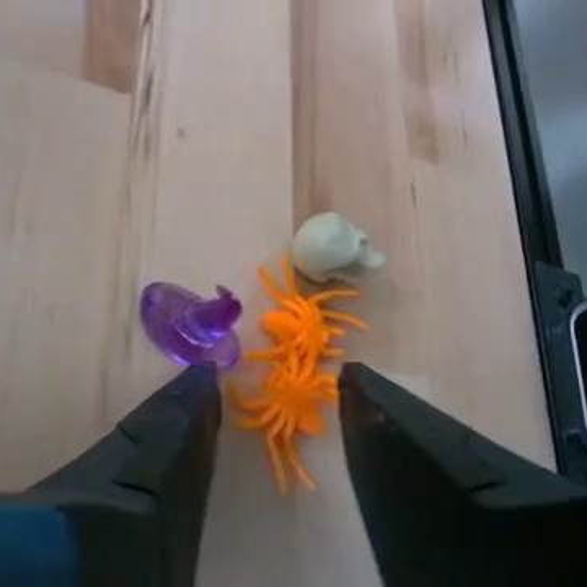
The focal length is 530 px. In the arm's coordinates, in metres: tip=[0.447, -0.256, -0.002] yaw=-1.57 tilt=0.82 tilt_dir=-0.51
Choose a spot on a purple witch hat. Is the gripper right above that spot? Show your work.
Purple witch hat: pixel (193, 320)
Where the gripper would land: (263, 395)
Offset right in the picture ≈ -0.019 m
Offset up in the picture ≈ 0.013 m
Picture right, in the arm's axes = (cos(yaw), sin(yaw)) = (cos(-1.57), sin(-1.57)) = (0.001, -1.000)
Picture up, in the arm's axes = (-sin(yaw), cos(yaw)) = (1.000, 0.001)
Move = offset right · picture right + offset up · picture up = -0.019 · (0.001, -1.000) + 0.013 · (1.000, 0.001) = (0.013, 0.019) m
Target = tip + move = (0.447, -0.256) + (0.013, 0.019) = (0.460, -0.237) m
Length of the move = √(0.013² + 0.019²) = 0.023 m
Lined up (within 0.02 m)? 0.023 ≥ 0.02, so no
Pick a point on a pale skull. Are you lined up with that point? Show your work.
Pale skull: pixel (331, 245)
Where the gripper would land: (263, 395)
Offset right in the picture ≈ 0.012 m
Offset up in the picture ≈ 0.033 m
Picture right, in the arm's axes = (cos(yaw), sin(yaw)) = (cos(-1.57), sin(-1.57)) = (0.001, -1.000)
Picture up, in the arm's axes = (-sin(yaw), cos(yaw)) = (1.000, 0.001)
Move = offset right · picture right + offset up · picture up = 0.012 · (0.001, -1.000) + 0.033 · (1.000, 0.001) = (0.033, -0.012) m
Target = tip + move = (0.447, -0.256) + (0.033, -0.012) = (0.480, -0.268) m
Length of the move = √(0.033² + (-0.012)²) = 0.035 m
Lined up (within 0.02 m)? 0.035 ≥ 0.02, so no
